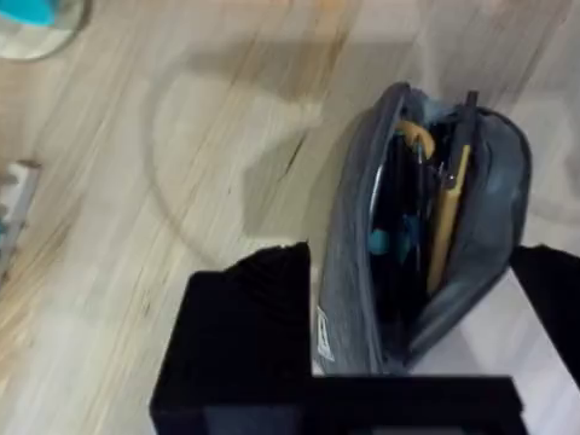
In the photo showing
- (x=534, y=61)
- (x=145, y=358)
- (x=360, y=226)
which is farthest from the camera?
(x=145, y=358)

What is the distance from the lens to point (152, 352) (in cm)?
37.7

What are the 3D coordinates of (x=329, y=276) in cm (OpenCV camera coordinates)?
(2.8, 4.1, 30.5)

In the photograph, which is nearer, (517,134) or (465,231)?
(517,134)

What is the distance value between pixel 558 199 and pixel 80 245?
38.5 centimetres

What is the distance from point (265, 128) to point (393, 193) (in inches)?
4.35

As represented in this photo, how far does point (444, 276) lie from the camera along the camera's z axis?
0.300 metres

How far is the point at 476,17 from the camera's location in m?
0.319

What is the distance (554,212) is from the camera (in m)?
0.342

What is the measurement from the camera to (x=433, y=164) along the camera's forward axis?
30.6 cm

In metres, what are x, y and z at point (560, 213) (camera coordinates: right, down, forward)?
(0.216, -0.003, 0.342)

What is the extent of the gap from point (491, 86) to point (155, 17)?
25.5cm

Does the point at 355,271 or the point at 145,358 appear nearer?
the point at 355,271

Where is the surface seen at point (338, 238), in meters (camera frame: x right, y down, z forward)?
(0.032, 0.014, 0.288)

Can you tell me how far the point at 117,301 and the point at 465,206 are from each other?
283 millimetres

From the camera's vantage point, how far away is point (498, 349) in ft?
1.194

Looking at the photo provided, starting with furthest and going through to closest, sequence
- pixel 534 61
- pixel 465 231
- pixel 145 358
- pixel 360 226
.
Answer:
1. pixel 145 358
2. pixel 534 61
3. pixel 465 231
4. pixel 360 226

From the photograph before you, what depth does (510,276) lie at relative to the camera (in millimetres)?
352

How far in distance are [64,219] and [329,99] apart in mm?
230

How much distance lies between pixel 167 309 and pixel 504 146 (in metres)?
0.283

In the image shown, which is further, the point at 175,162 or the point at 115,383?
the point at 115,383

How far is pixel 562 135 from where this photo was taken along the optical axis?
33.2 cm

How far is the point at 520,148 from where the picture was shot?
257 mm
